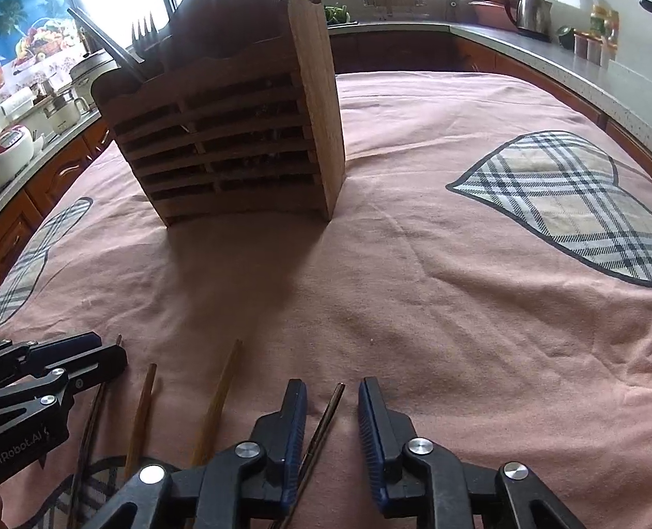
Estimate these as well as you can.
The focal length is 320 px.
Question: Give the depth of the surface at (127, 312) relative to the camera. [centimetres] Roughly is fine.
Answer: 17 cm

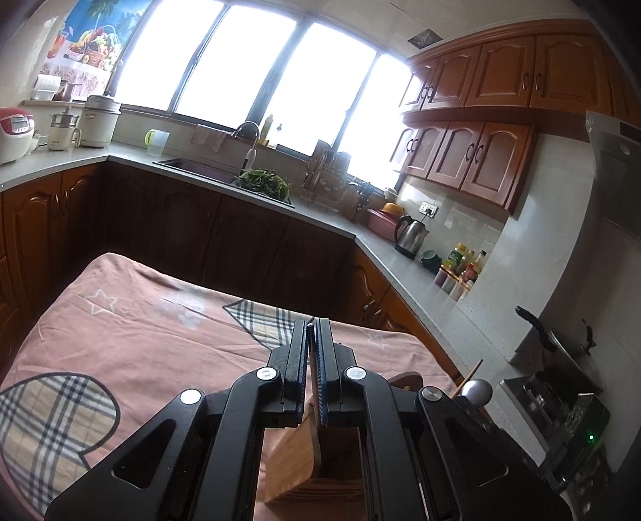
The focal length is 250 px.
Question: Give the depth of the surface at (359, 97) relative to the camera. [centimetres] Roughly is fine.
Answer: 161 cm

